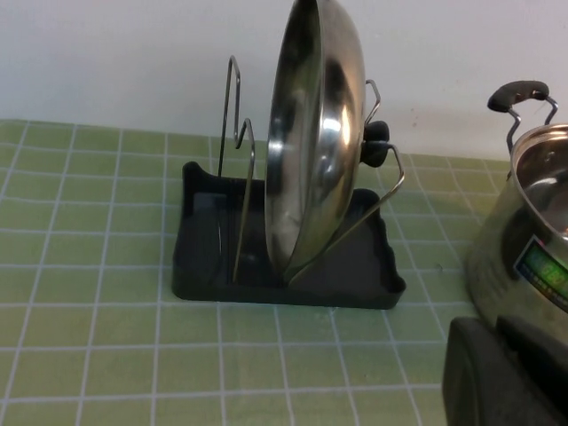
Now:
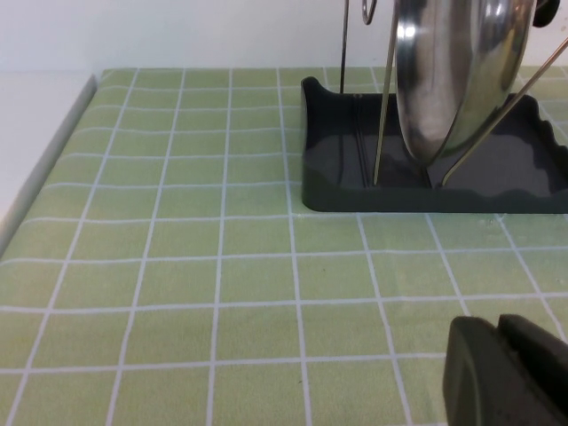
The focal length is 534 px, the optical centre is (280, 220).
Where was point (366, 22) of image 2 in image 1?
[237, 146]
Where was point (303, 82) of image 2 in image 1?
[184, 167]
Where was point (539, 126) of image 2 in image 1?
[379, 223]
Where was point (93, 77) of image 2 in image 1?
out of view
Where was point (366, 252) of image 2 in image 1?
[219, 344]
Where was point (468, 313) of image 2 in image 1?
[291, 406]
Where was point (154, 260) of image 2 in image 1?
[28, 349]
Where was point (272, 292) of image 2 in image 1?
[133, 385]
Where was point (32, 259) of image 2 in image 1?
out of view
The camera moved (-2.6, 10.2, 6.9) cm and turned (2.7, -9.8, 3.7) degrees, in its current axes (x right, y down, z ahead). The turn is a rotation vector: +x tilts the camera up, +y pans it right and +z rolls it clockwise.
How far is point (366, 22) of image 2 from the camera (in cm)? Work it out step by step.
In image 1: (237, 146)
Lens distortion: small
Corrected for the turn = (237, 146) rotated by (-2.7, 9.8, -3.7) degrees = (325, 171)
Shift in y = 171 - 22 = 149 px
Pixels from centre = 171 - 220 = -49 px
Depth = (focal length * move down - pixels from centre * move ahead) / shift = (534 * 10.2 - (-49) * 6.9) / 149 = (5446.8 - (-338.1)) / 149 = 5784.9 / 149 = 38.8 cm
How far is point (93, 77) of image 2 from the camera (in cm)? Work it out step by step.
In image 1: out of view, so can't triangulate
Estimated depth: about 60.5 cm
